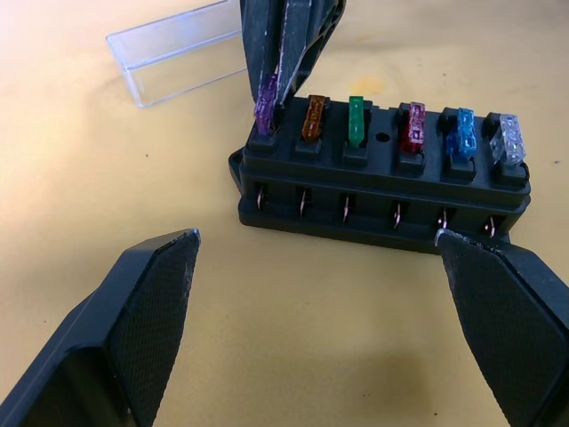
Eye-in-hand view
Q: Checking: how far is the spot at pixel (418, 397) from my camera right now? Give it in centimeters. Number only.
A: 9.7
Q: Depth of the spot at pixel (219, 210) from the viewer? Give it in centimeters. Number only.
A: 14.2
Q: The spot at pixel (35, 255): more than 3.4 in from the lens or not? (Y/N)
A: Y.
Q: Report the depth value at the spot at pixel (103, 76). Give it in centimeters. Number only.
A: 19.6
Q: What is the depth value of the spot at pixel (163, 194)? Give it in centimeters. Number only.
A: 14.7
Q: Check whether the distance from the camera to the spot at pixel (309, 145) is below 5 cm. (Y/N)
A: N.
